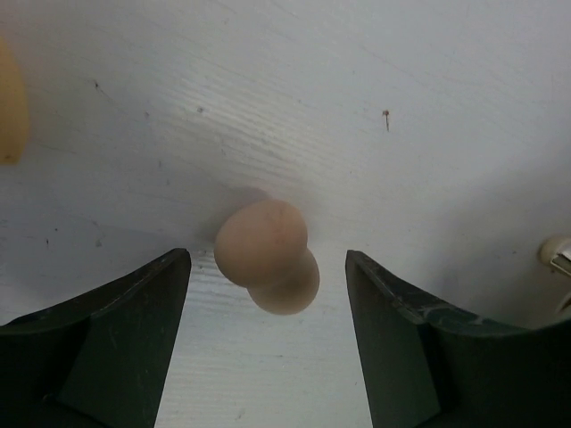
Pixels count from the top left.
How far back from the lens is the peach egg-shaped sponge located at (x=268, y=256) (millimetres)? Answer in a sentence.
Along the camera's viewing axis, the peach egg-shaped sponge located at (x=268, y=256) is 131 millimeters out.
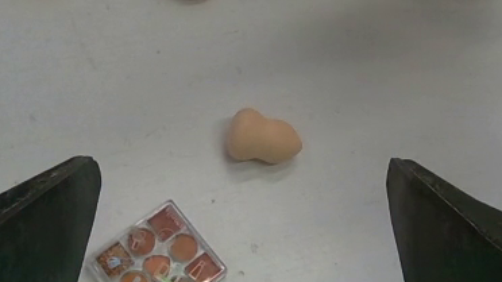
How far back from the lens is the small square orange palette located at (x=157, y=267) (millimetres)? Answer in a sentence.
Along the camera's viewing axis, the small square orange palette located at (x=157, y=267) is 355 millimeters out.
